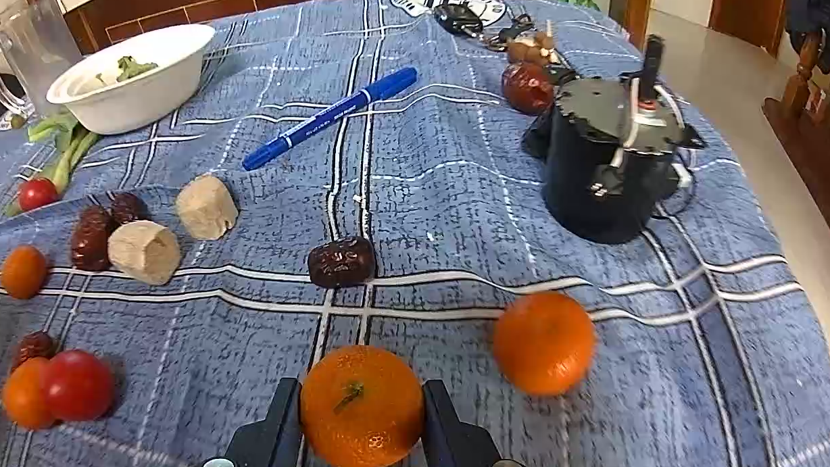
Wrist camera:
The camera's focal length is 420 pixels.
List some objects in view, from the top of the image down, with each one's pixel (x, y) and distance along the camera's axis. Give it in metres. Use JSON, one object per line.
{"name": "green leafy vegetable", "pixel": [129, 67], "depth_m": 0.305}
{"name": "blue marker pen", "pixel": [387, 86], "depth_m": 0.255}
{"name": "dried red date", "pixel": [527, 87], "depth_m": 0.215}
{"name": "white bowl", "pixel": [89, 89], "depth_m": 0.288}
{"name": "black cylindrical container", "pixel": [590, 117], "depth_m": 0.132}
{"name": "red cherry tomato", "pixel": [32, 194], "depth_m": 0.229}
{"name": "beige mushroom chunk", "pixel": [205, 207], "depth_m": 0.185}
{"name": "dried red date", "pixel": [126, 207], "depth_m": 0.202}
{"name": "dried red date", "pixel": [89, 238], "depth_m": 0.187}
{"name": "beige mushroom chunk", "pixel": [147, 251], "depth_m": 0.169}
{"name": "dried red date", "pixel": [349, 261], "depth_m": 0.158}
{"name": "dried red date", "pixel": [40, 344], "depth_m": 0.156}
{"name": "red cherry tomato", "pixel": [78, 385], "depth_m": 0.128}

